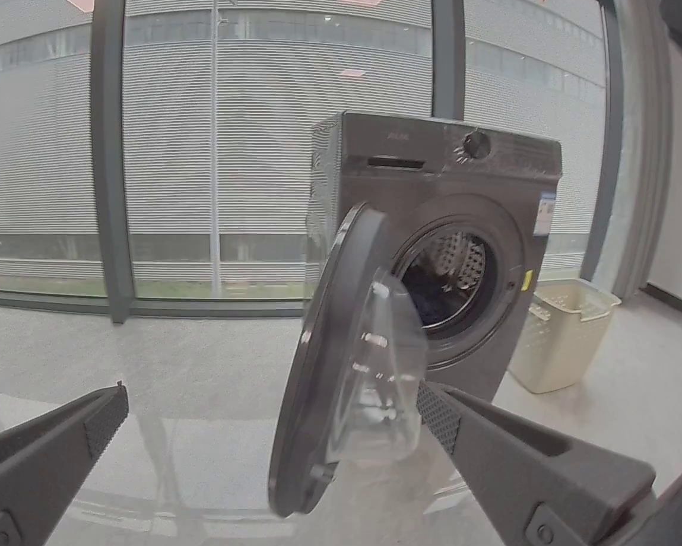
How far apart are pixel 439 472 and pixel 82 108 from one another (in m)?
1.817

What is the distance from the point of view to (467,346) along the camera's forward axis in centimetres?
83.2

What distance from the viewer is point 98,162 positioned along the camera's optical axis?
34.98 inches

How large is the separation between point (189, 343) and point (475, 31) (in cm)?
190.9

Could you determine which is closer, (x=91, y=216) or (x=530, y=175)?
(x=530, y=175)

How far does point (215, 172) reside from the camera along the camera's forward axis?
117.7 centimetres

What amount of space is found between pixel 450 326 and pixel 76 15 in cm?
181.8

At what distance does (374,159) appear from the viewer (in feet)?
1.875

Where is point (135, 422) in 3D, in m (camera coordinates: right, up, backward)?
(-0.571, -0.464, -0.736)

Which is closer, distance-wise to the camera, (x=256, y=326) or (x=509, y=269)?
(x=509, y=269)

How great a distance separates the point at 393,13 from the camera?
1.121 metres

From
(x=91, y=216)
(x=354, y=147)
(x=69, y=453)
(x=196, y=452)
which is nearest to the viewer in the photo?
(x=69, y=453)

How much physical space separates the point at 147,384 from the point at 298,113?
1.203 metres

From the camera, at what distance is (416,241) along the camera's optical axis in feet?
2.200

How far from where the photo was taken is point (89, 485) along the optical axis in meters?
0.516

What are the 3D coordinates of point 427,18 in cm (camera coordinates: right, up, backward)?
(47.1, 115.4, -117.0)

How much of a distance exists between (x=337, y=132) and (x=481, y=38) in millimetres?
1270

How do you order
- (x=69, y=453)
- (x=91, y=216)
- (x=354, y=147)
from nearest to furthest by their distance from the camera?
(x=69, y=453)
(x=354, y=147)
(x=91, y=216)

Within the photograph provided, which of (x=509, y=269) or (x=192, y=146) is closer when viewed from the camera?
(x=509, y=269)

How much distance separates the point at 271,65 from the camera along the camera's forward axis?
1.066 m

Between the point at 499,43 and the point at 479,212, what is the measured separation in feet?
4.040

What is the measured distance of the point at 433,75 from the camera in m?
1.260

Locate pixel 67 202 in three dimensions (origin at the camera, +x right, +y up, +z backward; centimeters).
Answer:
(-121.1, 29.2, -100.7)
